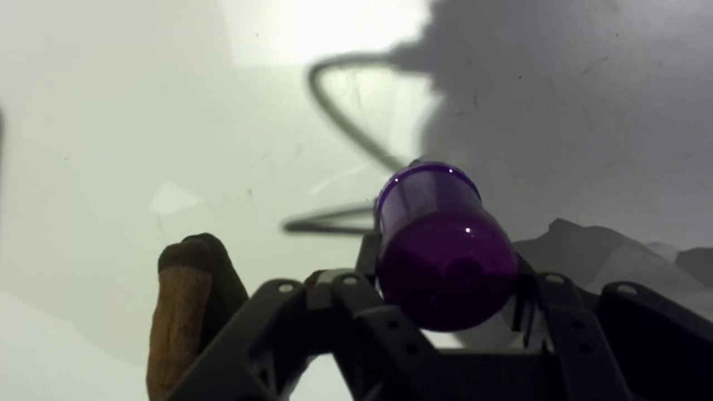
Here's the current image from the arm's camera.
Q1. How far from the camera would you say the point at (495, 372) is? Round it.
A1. 0.09 meters

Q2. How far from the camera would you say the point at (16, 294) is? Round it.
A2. 0.29 meters

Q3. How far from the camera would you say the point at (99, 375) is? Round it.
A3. 0.31 meters

